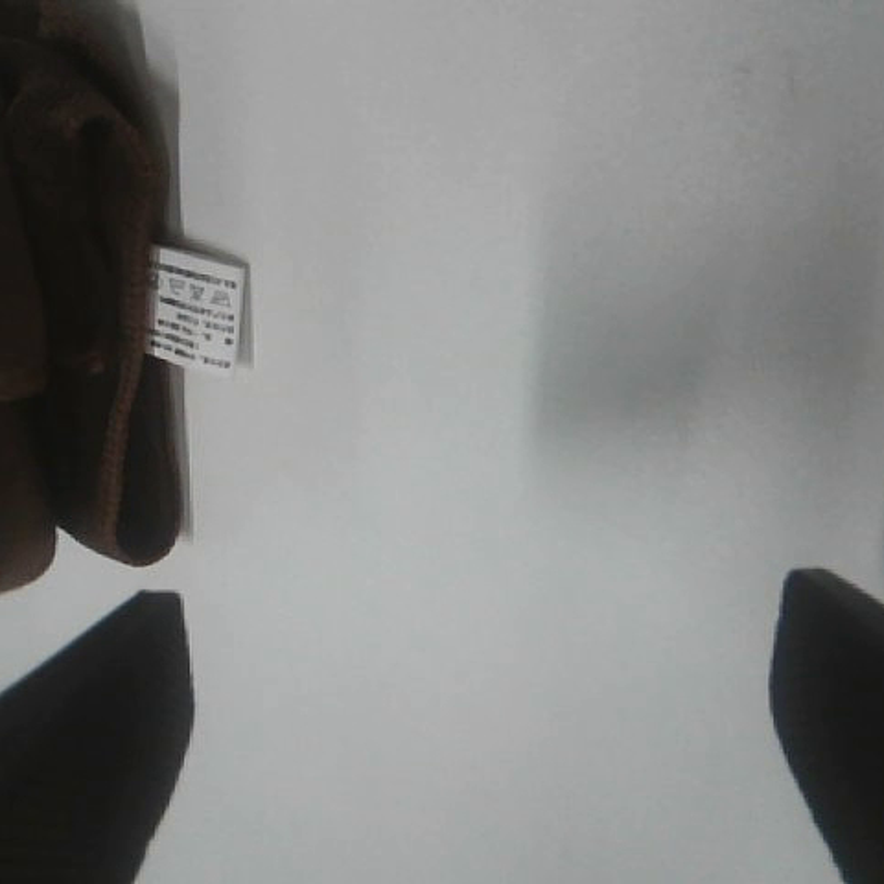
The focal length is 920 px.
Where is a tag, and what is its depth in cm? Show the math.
Location: (196, 308)
Edges: (187, 365), (200, 255)
Size in pixels = sqrt((200 - 187)^2 + (365 - 255)^2) = 111 px
Physical size: about 2.6 cm
Distance from the camera = focal length * physical size / size in pixels = 920 * 2.6 / 111 = 21.5 cm
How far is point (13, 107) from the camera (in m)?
0.191
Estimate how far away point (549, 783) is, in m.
0.194
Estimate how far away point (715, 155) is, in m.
0.139
